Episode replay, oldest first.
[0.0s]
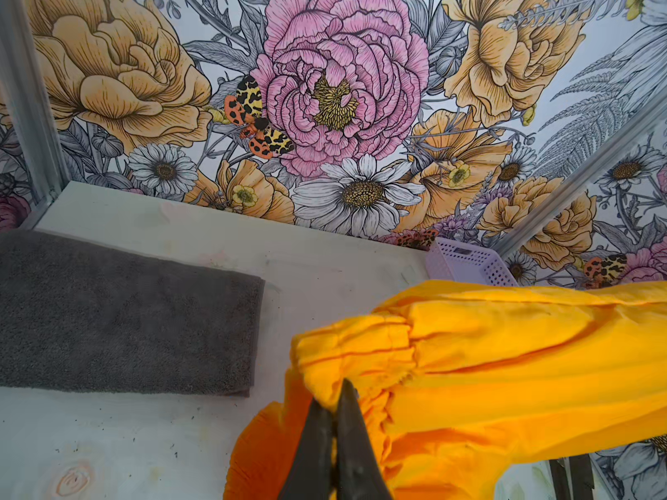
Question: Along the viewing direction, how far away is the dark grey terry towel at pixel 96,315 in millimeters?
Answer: 414 mm

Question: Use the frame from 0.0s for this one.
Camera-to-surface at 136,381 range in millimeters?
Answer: 377 mm

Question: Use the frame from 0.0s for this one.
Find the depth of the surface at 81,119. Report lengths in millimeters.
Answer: 505 mm

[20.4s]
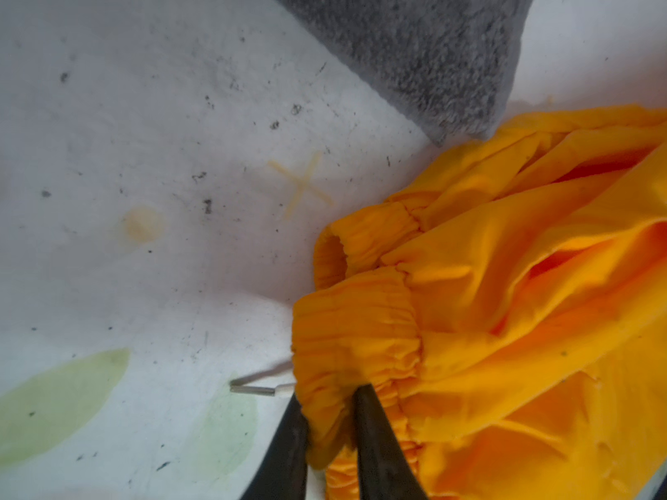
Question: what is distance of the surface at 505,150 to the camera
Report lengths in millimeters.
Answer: 137 mm

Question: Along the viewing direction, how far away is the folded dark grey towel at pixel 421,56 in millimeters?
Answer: 97 mm

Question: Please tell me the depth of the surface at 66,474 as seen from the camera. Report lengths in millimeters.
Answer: 108 mm

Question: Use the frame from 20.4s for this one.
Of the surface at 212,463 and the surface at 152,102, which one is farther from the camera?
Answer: the surface at 212,463

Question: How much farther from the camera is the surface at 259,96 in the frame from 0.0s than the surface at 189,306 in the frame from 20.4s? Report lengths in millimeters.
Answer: 404 mm

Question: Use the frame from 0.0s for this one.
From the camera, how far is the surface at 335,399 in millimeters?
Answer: 84 mm

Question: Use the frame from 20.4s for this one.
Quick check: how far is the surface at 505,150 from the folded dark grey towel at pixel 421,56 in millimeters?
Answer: 70 mm

